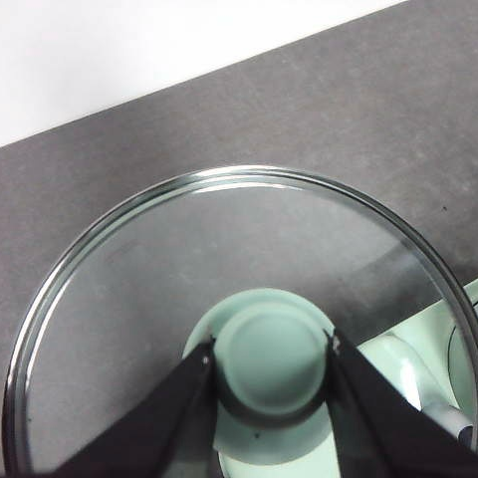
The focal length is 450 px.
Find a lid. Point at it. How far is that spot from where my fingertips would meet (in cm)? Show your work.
Where the fingertips would meet: at (275, 348), depth ~ 12.3 cm
Lid: at (206, 236), depth ~ 47.5 cm
Ahead = object depth - fingertip depth = 47.5 - 12.3 = 35.2 cm
Right of the fingertips ~ -7.0 cm
Down from the fingertips ~ -3.3 cm
Straight-line distance = sqrt(ahead**2 + right**2 + down**2) = sqrt(35.2**2 + (-7.0)**2 + (-3.3)**2) = 36.0 cm
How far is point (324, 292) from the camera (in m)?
0.454
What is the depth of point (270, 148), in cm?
52.1
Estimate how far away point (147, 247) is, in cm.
45.9
